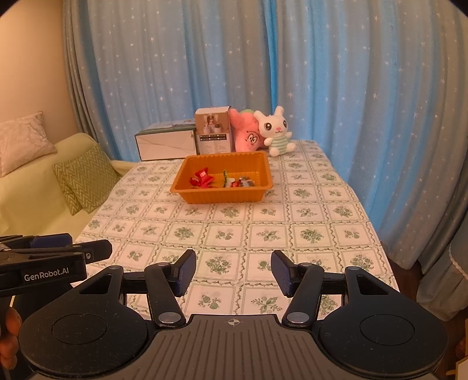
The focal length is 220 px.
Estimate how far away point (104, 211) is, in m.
0.615
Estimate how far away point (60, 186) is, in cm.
113.1
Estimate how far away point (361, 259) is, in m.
0.395
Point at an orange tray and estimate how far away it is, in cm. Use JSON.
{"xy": [252, 165], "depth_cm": 71.4}
